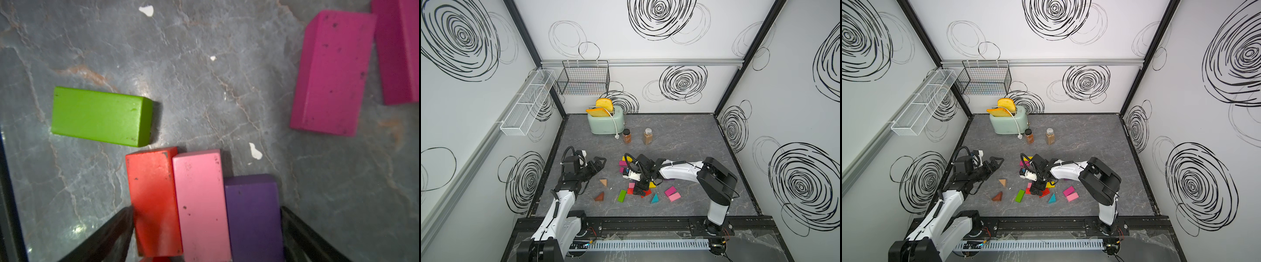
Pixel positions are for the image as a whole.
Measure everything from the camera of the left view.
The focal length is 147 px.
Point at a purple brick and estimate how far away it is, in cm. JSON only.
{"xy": [251, 215], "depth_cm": 8.4}
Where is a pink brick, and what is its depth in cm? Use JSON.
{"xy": [199, 199], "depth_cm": 8.5}
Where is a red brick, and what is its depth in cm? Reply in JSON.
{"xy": [154, 199], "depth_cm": 8.7}
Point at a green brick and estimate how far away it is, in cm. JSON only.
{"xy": [99, 115], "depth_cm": 9.1}
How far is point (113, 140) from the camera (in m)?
0.091
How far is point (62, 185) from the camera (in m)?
0.111
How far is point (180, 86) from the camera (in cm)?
10.1
